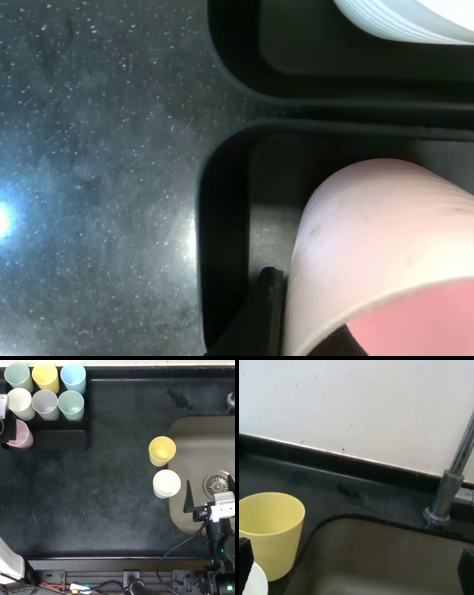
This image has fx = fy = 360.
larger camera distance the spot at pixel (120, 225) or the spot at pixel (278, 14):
the spot at pixel (120, 225)
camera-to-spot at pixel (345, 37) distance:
15.0cm
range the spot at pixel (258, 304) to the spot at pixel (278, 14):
12.3cm
